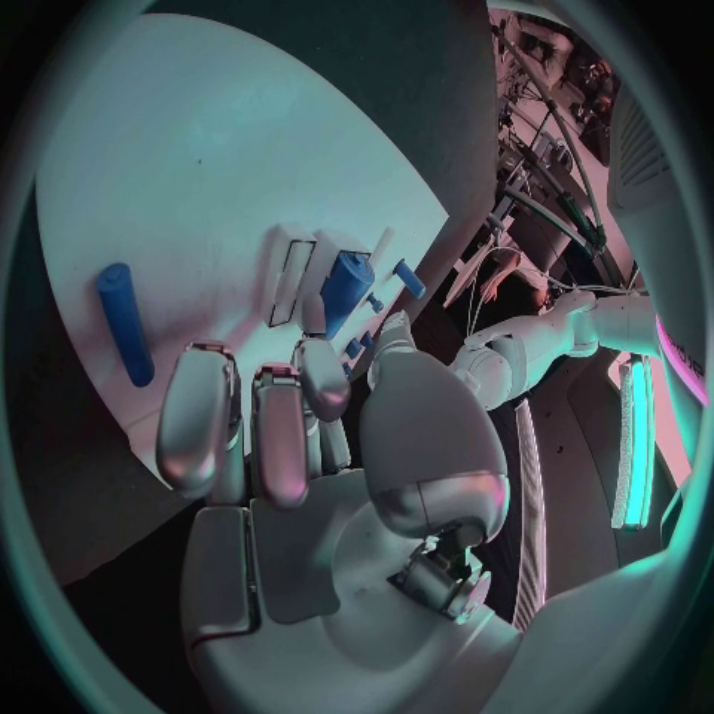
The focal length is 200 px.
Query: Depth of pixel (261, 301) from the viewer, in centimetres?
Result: 12.4 centimetres or so.
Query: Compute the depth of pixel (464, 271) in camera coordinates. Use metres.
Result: Roughly 1.433 metres.
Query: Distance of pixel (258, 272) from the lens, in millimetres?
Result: 107 millimetres.
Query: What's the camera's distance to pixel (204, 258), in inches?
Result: Roughly 3.0 inches.
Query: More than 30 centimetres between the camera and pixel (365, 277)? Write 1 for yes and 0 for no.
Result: 0
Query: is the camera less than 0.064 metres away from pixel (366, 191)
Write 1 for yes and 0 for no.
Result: 0
